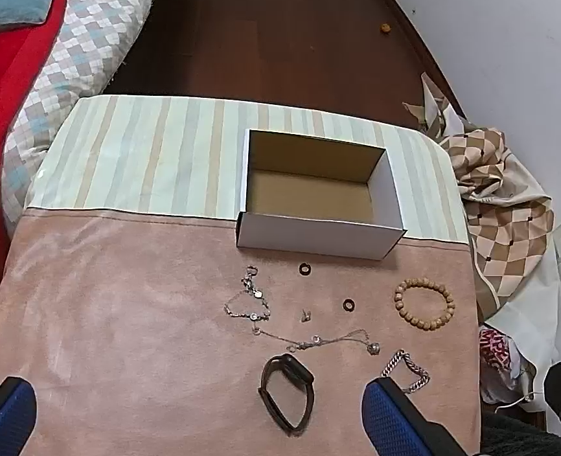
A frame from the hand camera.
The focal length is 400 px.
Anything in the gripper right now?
No, nothing held
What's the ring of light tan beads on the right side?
It's a beaded bracelet.
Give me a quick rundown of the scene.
A low surface with a striped cloth and a brownish-pink cover sits in a room with a dark wood floor. Several pieces of jewelry and small accessories are spread out on it near a box. Bedding is at the left and bunched fabric lies by the wall on the right.
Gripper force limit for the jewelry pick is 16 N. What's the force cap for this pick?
The gripper force cap is 16 N.
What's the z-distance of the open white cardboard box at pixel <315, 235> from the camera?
I'd say 0.433 metres.
